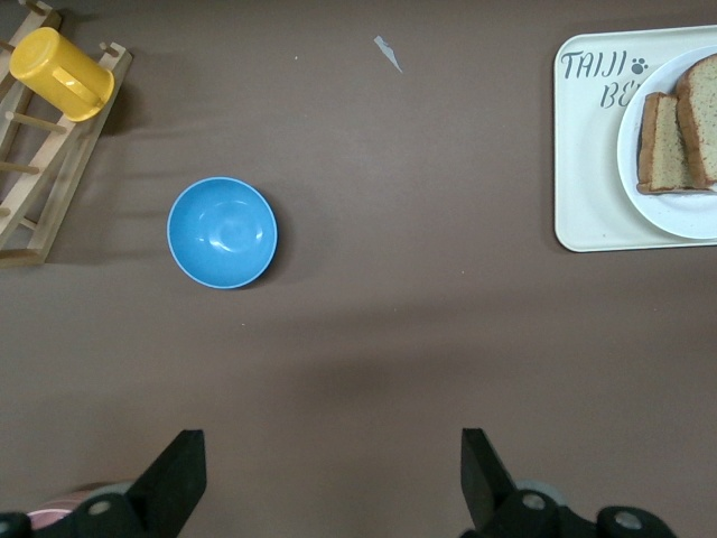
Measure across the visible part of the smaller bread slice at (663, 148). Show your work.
Actual span ~ 11.6 cm
Endpoints: (659, 92), (667, 191)
Span in pixels = sqrt((667 - 659)**2 + (191 - 92)**2) = 99 px
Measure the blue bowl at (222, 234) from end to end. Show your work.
Actual span ~ 13.6 cm
Endpoints: (222, 177), (222, 288)
Span in pixels = 288 - 177 = 111 px
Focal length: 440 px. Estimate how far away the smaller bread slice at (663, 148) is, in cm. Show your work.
Distance from the camera = focal length * actual span / span in pixels = 440 * 11.6 / 99 = 51.6 cm
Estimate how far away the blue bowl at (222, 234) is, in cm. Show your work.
Distance from the camera = focal length * actual span / span in pixels = 440 * 13.6 / 111 = 53.9 cm
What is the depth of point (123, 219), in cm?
57.4
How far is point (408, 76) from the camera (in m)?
0.541
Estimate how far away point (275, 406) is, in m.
0.598
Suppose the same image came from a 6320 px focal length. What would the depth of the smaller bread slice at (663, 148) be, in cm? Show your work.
Distance from the camera = focal length * actual span / span in pixels = 6320 * 11.6 / 99 = 740.5 cm
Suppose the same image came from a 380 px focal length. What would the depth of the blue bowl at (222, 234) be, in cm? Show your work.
Distance from the camera = focal length * actual span / span in pixels = 380 * 13.6 / 111 = 46.6 cm
